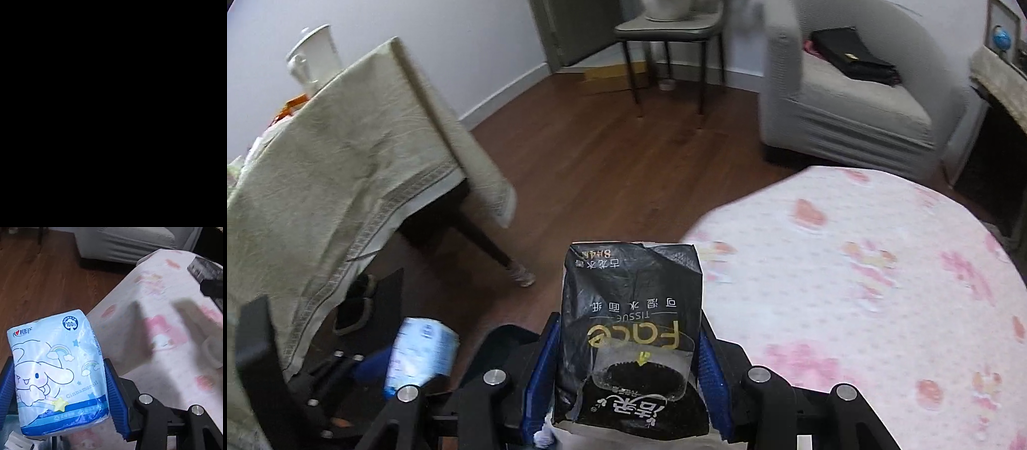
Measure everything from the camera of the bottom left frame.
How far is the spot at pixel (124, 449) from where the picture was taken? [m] 0.209 m.
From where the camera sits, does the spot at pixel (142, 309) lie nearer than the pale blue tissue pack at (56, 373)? No.
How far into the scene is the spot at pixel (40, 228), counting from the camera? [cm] 100.4 cm.
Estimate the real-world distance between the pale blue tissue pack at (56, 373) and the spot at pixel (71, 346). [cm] 1.9 cm.
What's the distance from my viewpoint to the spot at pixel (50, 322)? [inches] 4.4 in.
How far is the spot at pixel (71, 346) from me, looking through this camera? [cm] 11.1 cm.
